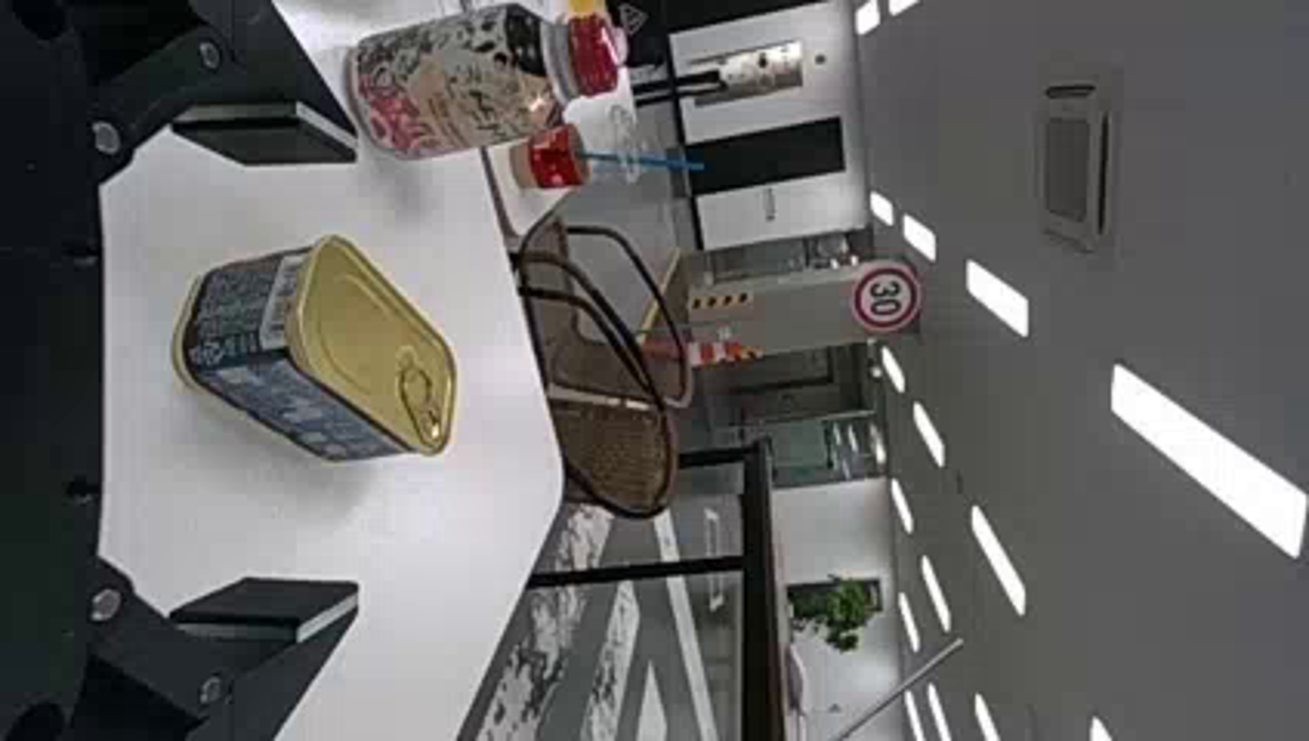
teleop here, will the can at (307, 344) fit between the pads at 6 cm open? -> No.
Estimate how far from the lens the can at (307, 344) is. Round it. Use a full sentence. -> Looking through the camera, the can at (307, 344) is about 22 cm away.
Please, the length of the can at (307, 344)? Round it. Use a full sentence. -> At its longest, the can at (307, 344) measures roughly 11 cm.
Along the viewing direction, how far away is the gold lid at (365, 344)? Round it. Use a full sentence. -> Relative to the camera, the gold lid at (365, 344) sits at a depth of 25 cm.
